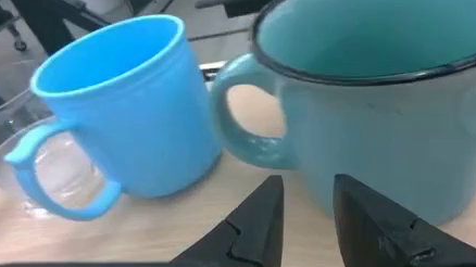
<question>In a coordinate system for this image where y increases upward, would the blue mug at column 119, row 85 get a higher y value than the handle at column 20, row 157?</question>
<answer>yes</answer>
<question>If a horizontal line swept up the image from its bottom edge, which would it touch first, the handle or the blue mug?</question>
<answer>the handle</answer>
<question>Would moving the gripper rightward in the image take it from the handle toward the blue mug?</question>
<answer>yes</answer>
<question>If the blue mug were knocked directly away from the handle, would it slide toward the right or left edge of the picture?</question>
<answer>right</answer>
